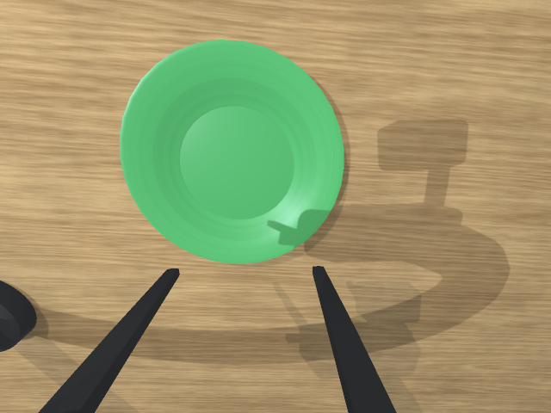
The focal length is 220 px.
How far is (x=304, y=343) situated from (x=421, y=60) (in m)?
0.301

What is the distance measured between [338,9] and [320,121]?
0.239 feet

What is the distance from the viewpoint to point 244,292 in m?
0.231

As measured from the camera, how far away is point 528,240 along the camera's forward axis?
21.7 centimetres

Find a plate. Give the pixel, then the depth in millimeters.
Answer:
(232, 151), 174 millimeters

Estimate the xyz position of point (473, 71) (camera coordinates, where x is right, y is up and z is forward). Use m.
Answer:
(0.148, 0.100, 0.161)

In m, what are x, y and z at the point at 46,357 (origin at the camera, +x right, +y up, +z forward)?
(-0.274, -0.181, 0.260)

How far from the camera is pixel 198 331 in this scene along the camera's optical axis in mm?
251

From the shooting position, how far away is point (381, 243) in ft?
0.702

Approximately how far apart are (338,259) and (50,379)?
389mm

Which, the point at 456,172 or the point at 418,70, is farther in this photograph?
the point at 456,172

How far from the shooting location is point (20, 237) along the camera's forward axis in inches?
7.91

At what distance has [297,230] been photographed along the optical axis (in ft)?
0.614

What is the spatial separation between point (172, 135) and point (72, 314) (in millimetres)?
235

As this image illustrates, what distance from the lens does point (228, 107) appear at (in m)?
0.162

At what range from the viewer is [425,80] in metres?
0.162

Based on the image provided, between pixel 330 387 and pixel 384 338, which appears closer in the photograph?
pixel 384 338

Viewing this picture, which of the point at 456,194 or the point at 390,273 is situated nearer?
the point at 456,194
